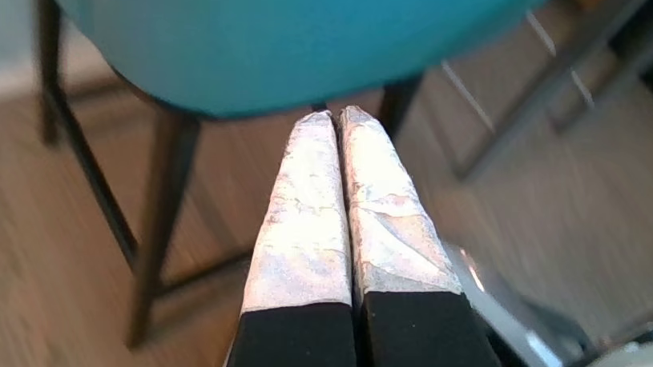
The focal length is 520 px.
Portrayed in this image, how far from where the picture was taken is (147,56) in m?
0.283

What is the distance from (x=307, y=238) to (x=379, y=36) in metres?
0.217

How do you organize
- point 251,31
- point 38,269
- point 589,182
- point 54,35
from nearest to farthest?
point 251,31 < point 54,35 < point 38,269 < point 589,182

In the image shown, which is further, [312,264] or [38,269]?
[38,269]

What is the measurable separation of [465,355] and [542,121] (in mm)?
1334

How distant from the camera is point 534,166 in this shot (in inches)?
47.89

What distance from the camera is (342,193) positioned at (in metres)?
0.103

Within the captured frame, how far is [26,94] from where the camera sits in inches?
34.94

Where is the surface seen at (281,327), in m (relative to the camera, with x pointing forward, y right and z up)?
(0.076, -0.007, -0.021)

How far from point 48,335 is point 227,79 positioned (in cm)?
62.4

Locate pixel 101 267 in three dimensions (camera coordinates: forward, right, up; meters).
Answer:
(0.793, -0.352, -0.131)

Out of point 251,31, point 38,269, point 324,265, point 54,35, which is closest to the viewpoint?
point 324,265

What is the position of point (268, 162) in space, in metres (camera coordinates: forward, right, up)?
(0.989, -0.112, 0.041)

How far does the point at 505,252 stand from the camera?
3.541 feet

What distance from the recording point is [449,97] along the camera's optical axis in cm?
124.4

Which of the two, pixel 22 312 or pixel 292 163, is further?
pixel 22 312

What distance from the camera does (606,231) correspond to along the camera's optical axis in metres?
1.187

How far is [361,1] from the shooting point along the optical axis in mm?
245

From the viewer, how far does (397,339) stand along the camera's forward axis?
0.075 m

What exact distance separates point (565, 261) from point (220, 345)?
2.401 ft

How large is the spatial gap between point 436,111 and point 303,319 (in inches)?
46.21

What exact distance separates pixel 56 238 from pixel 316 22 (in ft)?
2.313

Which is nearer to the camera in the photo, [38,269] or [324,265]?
[324,265]
